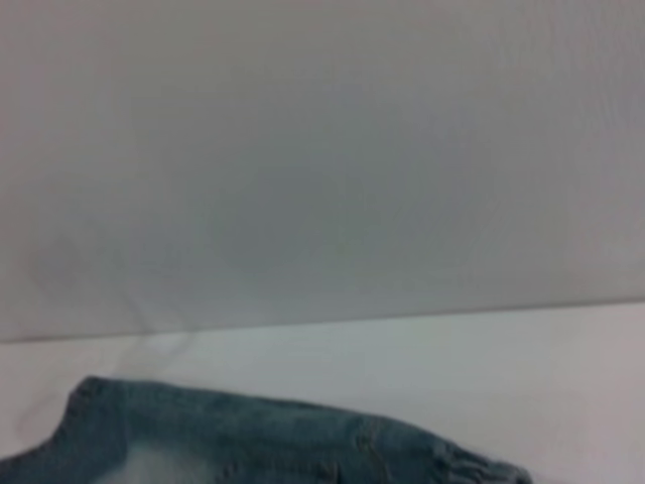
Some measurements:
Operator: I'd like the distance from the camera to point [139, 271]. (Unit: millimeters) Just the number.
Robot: 620
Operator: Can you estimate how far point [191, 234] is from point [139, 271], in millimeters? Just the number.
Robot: 104
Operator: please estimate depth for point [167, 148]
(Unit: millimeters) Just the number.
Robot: 485
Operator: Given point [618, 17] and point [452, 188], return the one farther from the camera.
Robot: point [452, 188]
